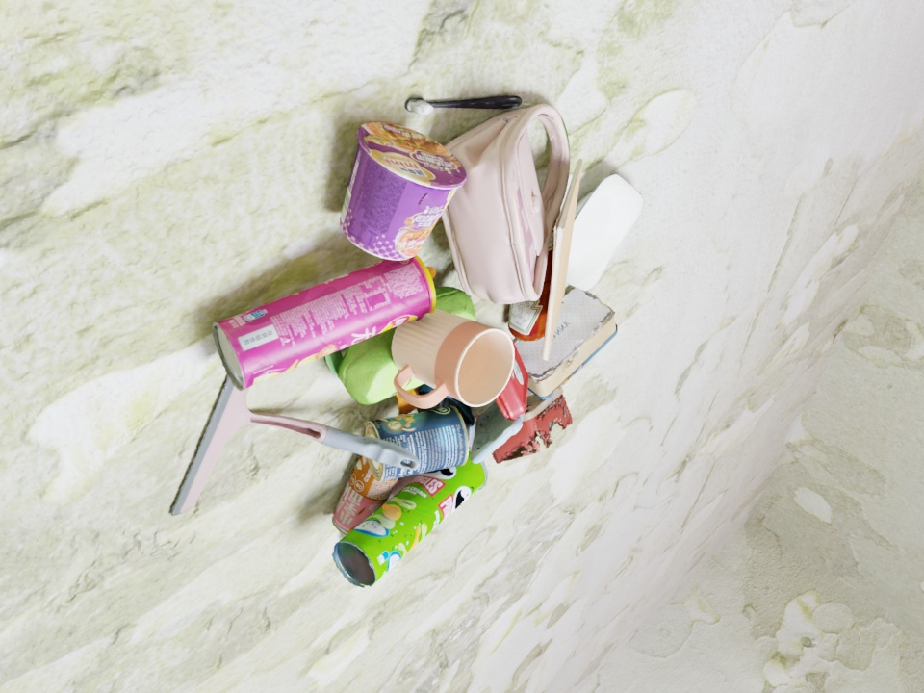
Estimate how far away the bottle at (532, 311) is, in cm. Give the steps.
Edges: (551, 243), (542, 337)
True span parallel to the image plane ≈ 12.6 cm
Span in pixels = √((551 - 542)² + (337 - 243)²) = 94 px
Focal length ≈ 880 px
Distance from the camera = focal length × true span / span in pixels = 880 × 12.6 / 94 = 118.0 cm
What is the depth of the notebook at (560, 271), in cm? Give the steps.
Edges: (576, 161), (544, 360)
True span parallel to the image plane ≈ 25.4 cm
Span in pixels = √((576 - 544)² + (360 - 161)²) = 202 px
Distance from the camera = focal length × true span / span in pixels = 880 × 25.4 / 202 = 110.7 cm
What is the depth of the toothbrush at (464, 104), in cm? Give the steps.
Edges: (404, 106), (522, 103)
True span parallel to the image plane ≈ 12.4 cm
Span in pixels = √((522 - 404)² + (106 - 103)²) = 118 px
Distance from the camera = focal length × true span / span in pixels = 880 × 12.4 / 118 = 92.5 cm
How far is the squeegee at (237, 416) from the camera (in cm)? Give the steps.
Edges: (170, 510), (416, 458)
True span parallel to the image plane ≈ 27.6 cm
Span in pixels = √((416 - 170)² + (510 - 458)²) = 251 px
Distance from the camera = focal length × true span / span in pixels = 880 × 27.6 / 251 = 96.8 cm
